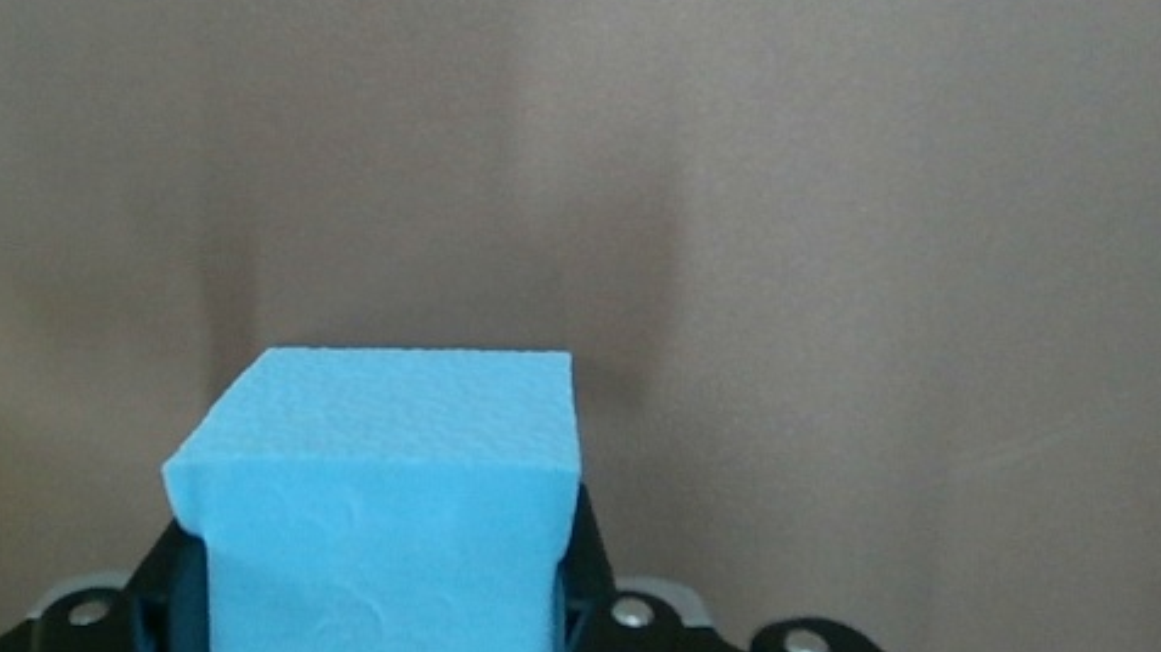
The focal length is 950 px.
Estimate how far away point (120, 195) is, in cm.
18.8
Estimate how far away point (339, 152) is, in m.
0.18
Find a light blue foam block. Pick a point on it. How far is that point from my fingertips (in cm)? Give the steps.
Where the fingertips would meet: pixel (389, 564), depth ≈ 16.4 cm
Light blue foam block: pixel (378, 499), depth ≈ 13.0 cm
Forward = object depth - fingertip depth = 13.0 - 16.4 = -3.4 cm
Right of the fingertips ≈ 0.1 cm
Down from the fingertips ≈ -2.2 cm
Straight-line distance = √(forward² + right² + down²) = √((-3.4)² + 0.1² + (-2.2)²) = 4.1 cm
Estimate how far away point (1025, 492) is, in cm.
18.4
